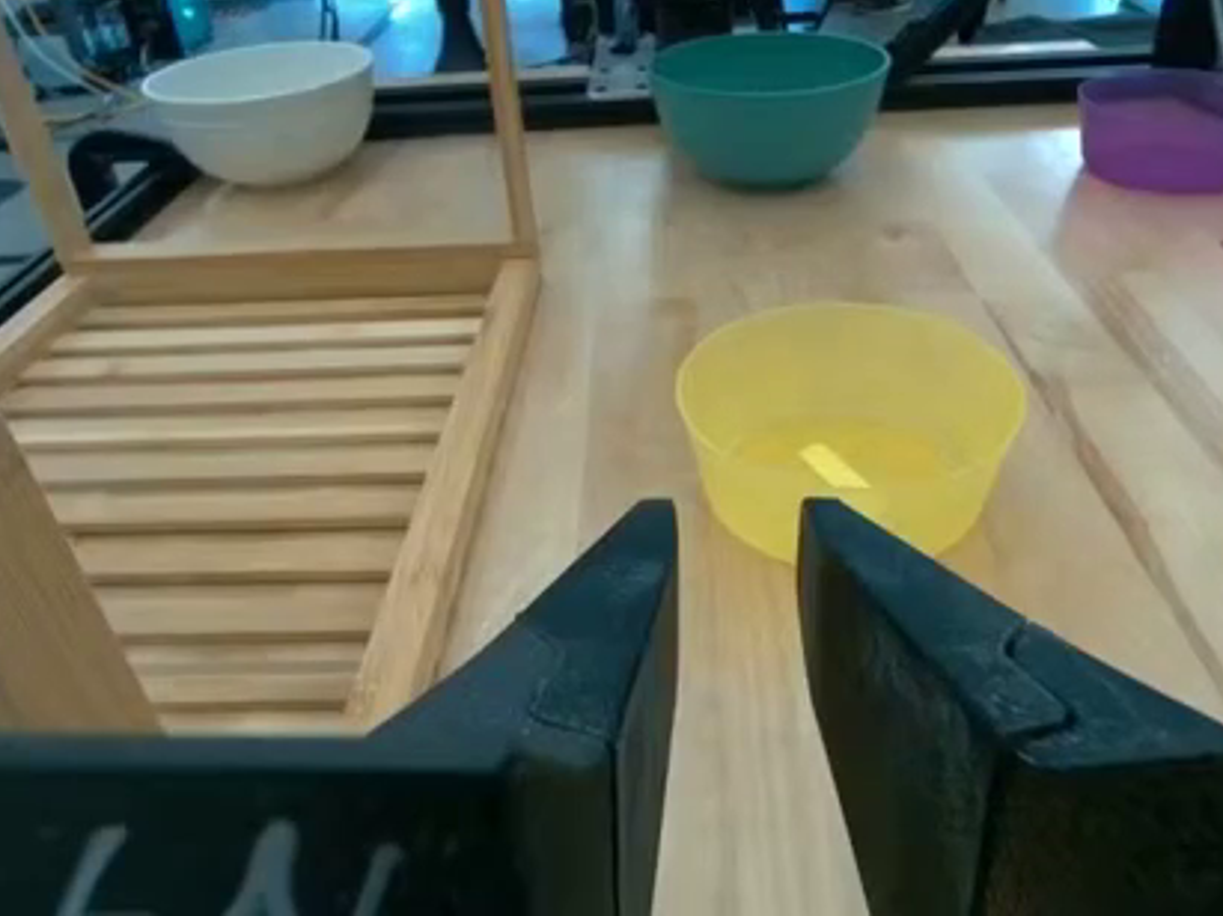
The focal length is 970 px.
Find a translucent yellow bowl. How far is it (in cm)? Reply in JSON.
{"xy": [849, 400], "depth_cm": 38.2}
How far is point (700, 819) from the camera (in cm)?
24.1
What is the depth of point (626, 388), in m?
0.41
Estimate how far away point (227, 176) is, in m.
0.63
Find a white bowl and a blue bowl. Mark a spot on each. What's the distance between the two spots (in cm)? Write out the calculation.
White bowl: at (263, 108), depth ≈ 59.4 cm
Blue bowl: at (745, 72), depth ≈ 65.1 cm
Offset in the image plane ≈ 30.7 cm
Depth offset = 65.1 − 59.4 = 5.7 cm
Straight-line distance = √(offset in the image plane² + depth offset²) = √(30.7² + 5.7²) = 31.2 cm
